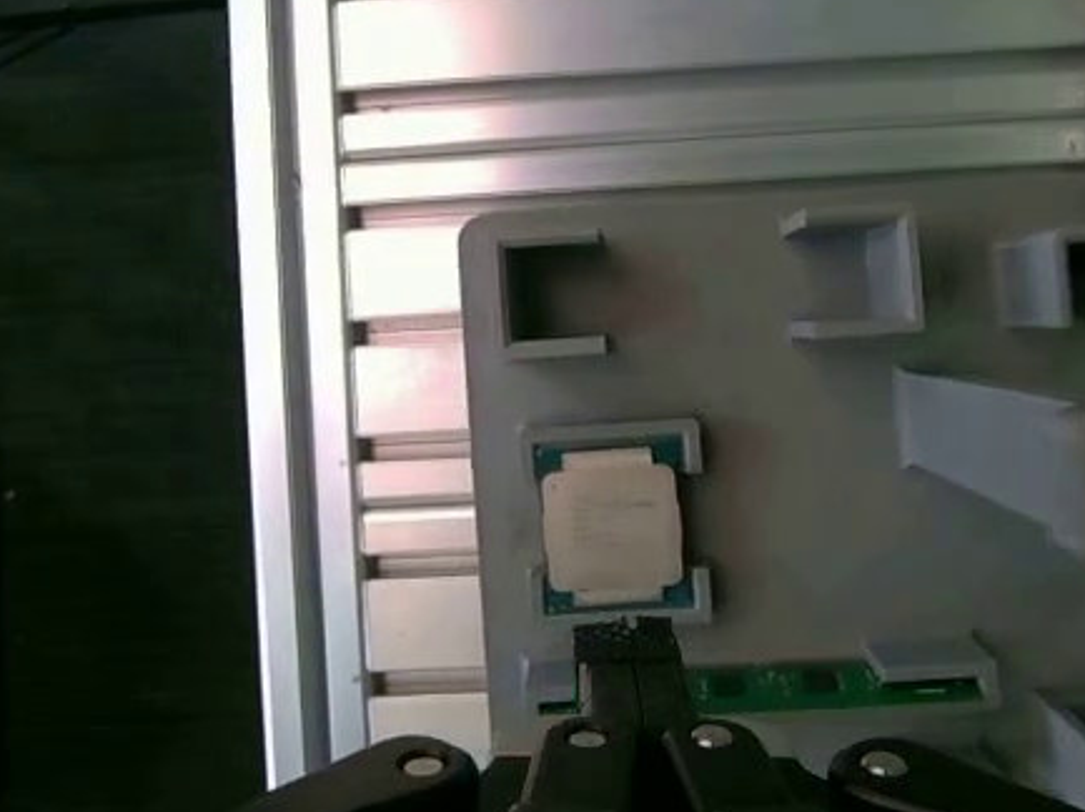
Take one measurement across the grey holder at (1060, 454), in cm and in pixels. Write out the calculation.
Real span ≈ 2.8 cm
Opposite edges: (1049, 540), (1067, 401)
Span in pixels = √((1067 − 1049)² + (540 − 401)²) = 140 px
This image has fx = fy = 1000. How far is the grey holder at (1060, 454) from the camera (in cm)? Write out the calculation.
Distance from the camera = focal length × real span / span in pixels = 1000 × 2.8 / 140 = 20.0 cm
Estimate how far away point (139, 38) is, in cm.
121.3
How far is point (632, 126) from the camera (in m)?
0.340
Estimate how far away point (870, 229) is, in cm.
31.7
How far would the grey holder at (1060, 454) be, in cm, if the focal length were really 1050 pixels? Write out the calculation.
Distance from the camera = focal length × real span / span in pixels = 1050 × 2.8 / 140 = 21.0 cm
